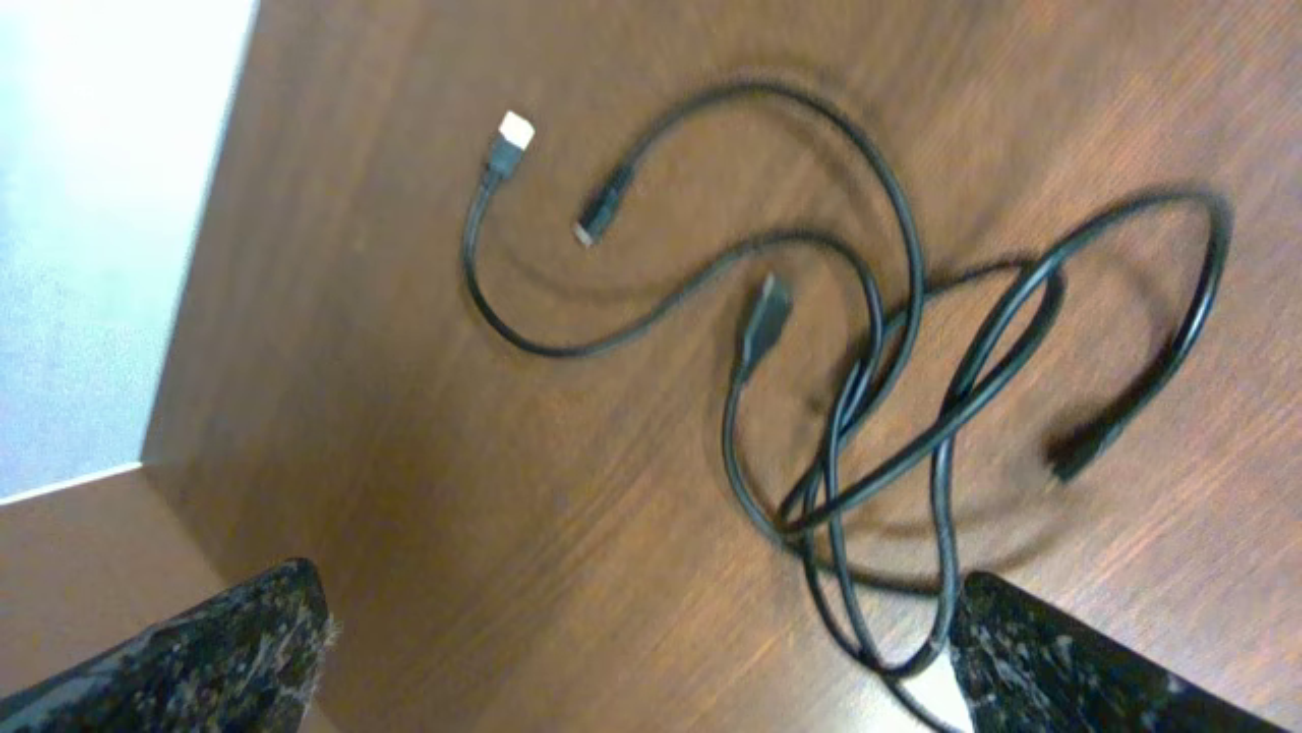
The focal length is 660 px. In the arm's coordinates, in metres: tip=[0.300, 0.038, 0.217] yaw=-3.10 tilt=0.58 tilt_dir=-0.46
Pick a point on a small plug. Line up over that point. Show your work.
Small plug: at (770, 308)
Going straight down, the gripper lands at: (904, 369)
Gap right in the picture: about -0.059 m
Gap up in the picture: about 0.022 m
Picture right, in the arm's axes = (cos(yaw), sin(yaw)) = (cos(-3.10), sin(-3.10)) = (-0.999, -0.042)
Picture up, in the arm's axes = (-sin(yaw), cos(yaw)) = (0.042, -0.999)
Move = gap right * picture right + gap up * picture up = -0.059 * (-0.999, -0.042) + 0.022 * (0.042, -0.999) = (0.060, -0.019) m
Goal = tip + move = (0.300, 0.038) + (0.060, -0.019) = (0.360, 0.019) m
Length of the move = sqrt(0.060^2 + (-0.019)^2) = 0.063 m
Lined up before moving (within 0.02 m)? 0.063 >= 0.02, so no
